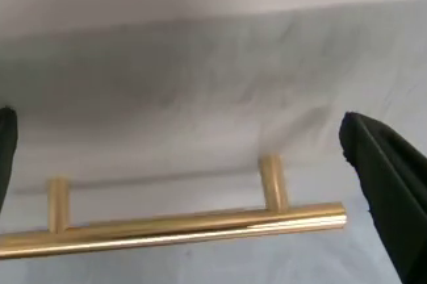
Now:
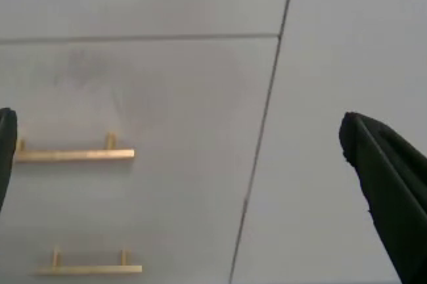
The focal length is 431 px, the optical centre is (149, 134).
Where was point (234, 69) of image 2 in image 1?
out of view
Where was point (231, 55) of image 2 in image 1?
out of view
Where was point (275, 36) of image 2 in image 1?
out of view
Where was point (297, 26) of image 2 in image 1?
out of view
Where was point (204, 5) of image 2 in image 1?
out of view
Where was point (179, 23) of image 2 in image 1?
out of view
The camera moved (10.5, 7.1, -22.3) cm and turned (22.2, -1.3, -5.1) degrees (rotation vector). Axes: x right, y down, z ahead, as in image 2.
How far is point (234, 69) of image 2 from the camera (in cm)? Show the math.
Match in image 1: out of view, so can't triangulate
Depth by eye ≈ 37.4 cm
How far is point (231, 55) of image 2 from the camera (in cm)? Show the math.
Match in image 1: out of view, so can't triangulate
Depth by eye ≈ 36.5 cm
